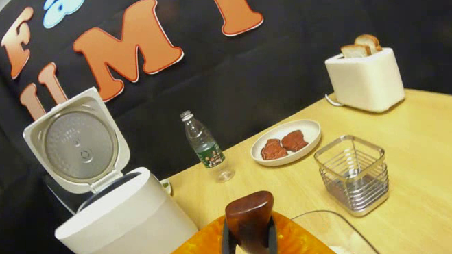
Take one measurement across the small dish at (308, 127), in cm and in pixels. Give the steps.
Real size ≈ 19.6 cm
Opposite edges: (251, 155), (321, 131)
Apparent size = sqrt((321 - 251)^2 + (155 - 131)^2) = 74 px
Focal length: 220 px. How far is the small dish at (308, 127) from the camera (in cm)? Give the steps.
Distance = focal length * real size / apparent size = 220 * 19.6 / 74 = 58.3 cm
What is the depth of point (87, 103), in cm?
40.7
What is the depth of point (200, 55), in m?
0.69
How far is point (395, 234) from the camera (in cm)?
18.6
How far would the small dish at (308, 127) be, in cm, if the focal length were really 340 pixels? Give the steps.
Distance = focal length * real size / apparent size = 340 * 19.6 / 74 = 90.1 cm
